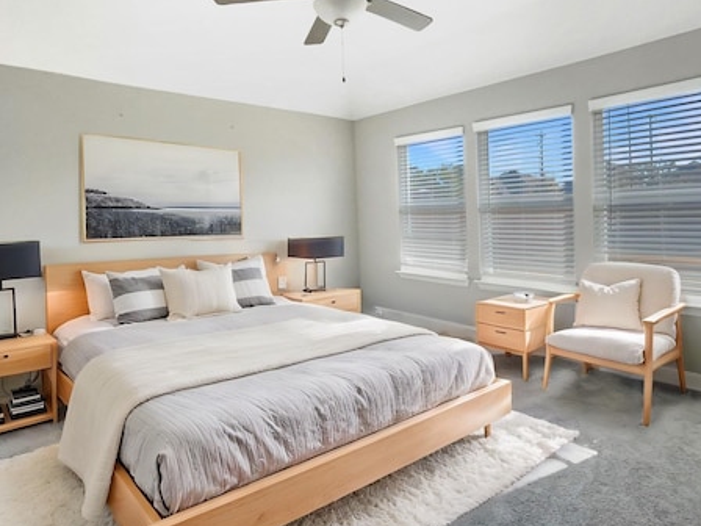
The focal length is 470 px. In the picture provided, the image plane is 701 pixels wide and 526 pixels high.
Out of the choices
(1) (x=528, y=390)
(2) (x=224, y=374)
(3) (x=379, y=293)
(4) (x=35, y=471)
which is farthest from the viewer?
(3) (x=379, y=293)

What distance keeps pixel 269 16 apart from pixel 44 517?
337cm

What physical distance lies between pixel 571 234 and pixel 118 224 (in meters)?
3.91

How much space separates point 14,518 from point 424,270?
387 cm

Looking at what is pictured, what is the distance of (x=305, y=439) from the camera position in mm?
2101

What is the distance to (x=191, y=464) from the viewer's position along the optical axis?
71.6 inches

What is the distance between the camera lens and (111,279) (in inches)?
151

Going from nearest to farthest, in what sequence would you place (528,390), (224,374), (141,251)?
(224,374), (528,390), (141,251)

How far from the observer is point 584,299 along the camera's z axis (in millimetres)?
3578

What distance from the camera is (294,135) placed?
5.22 metres

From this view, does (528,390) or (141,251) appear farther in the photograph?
(141,251)

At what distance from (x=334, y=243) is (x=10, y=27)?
3070 millimetres

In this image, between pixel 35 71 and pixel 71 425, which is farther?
pixel 35 71

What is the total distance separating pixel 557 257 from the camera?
4.08 m

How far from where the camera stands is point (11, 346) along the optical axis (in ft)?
10.9

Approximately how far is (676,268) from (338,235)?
3.51 meters

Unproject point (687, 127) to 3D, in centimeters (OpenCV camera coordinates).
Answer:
(244, -98, 315)

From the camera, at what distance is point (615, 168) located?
11.8ft

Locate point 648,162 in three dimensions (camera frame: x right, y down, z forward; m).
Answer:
(2.29, -0.78, 3.39)

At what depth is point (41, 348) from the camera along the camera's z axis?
133 inches

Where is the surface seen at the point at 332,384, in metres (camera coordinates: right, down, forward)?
(-0.07, 0.55, 2.27)

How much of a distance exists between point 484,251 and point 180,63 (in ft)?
10.8
